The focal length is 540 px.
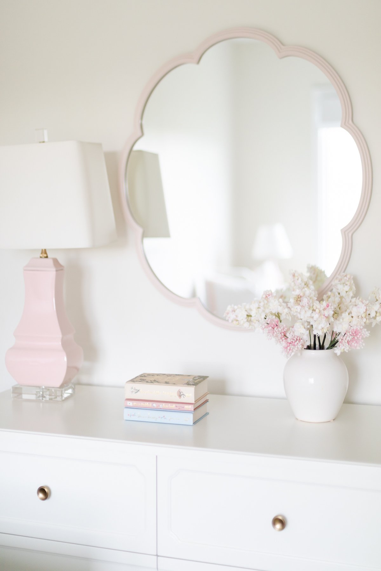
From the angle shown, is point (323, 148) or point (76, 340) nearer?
point (323, 148)

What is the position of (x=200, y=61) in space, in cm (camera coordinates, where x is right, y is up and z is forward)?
(3, 70, 168)

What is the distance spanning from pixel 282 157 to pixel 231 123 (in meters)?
0.19

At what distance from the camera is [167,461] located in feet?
4.29

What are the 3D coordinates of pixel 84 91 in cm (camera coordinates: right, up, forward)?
(-36, 66, 183)

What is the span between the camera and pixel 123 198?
5.86 feet

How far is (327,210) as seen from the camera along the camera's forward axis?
5.22ft

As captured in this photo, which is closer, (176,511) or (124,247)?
(176,511)

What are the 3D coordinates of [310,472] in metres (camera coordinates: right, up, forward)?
(0.27, -0.42, 1.21)

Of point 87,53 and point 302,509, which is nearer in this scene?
point 302,509

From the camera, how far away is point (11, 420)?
1492 mm

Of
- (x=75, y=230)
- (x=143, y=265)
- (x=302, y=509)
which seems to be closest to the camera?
(x=302, y=509)

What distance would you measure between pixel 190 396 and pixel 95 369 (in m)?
0.58

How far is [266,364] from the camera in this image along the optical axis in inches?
67.0

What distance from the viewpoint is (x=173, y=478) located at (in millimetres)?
1314

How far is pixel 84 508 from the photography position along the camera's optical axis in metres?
1.39

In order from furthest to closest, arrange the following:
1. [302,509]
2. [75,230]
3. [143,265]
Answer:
[143,265], [75,230], [302,509]

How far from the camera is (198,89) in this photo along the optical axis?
169cm

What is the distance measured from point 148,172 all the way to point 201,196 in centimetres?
20

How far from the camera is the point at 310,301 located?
1.35 metres

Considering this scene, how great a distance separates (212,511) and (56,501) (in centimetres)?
43

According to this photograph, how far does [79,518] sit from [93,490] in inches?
3.5

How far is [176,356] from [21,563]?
741 mm
